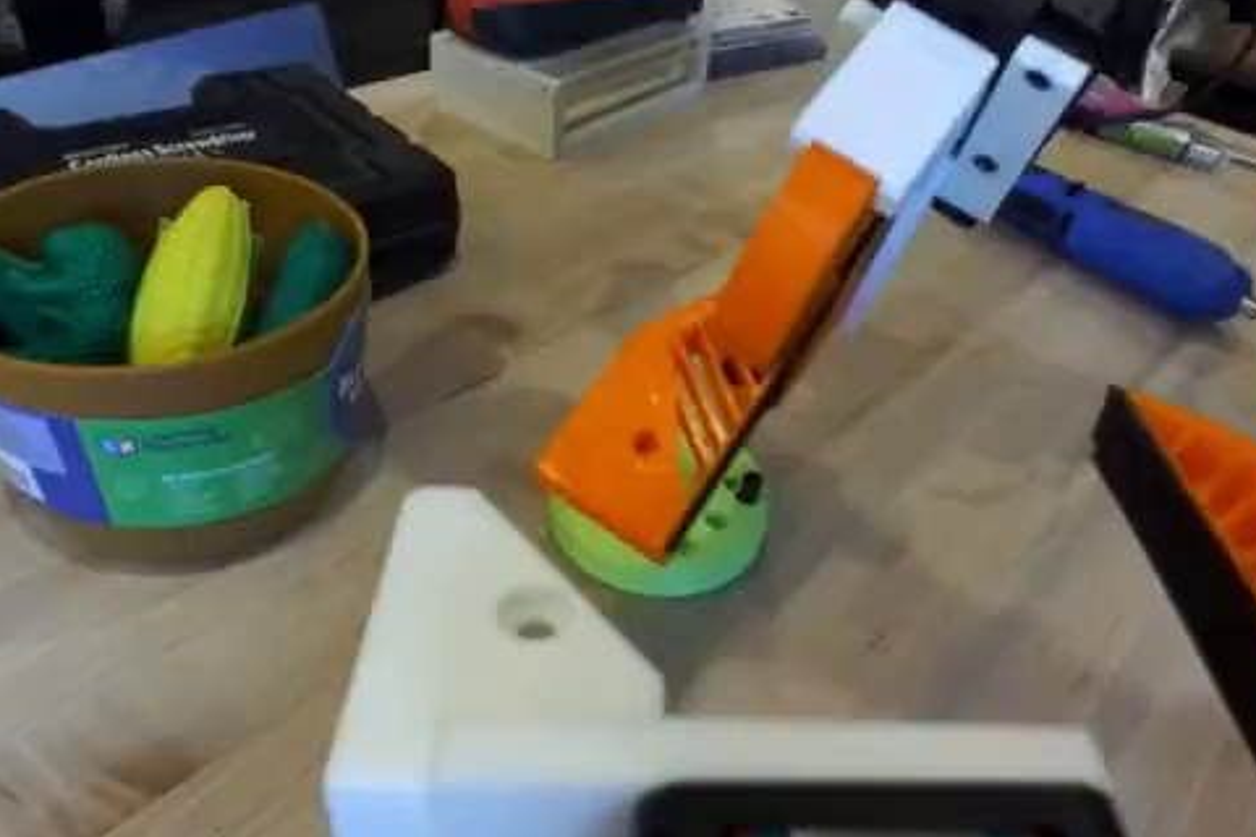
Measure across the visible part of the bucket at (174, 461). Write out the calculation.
Real size: about 15.2 cm
Edge pixels: (138, 163), (138, 566)
Size in pixels = 566 - 163 = 403 px
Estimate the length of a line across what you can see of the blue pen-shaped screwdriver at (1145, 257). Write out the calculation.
Real size: about 4.5 cm
Edge pixels: (1128, 292), (1164, 222)
Size in pixels = sqrt((1164 - 1128)^2 + (292 - 222)^2) = 79 px
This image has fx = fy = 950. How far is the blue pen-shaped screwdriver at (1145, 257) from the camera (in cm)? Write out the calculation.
Depth = focal length * real size / size in pixels = 950 * 4.5 / 79 = 54.1 cm
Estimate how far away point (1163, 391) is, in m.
0.508
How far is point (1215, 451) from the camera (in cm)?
15.3
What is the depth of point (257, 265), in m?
0.366
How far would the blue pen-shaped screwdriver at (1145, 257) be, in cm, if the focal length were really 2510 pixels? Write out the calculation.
Depth = focal length * real size / size in pixels = 2510 * 4.5 / 79 = 143.0 cm
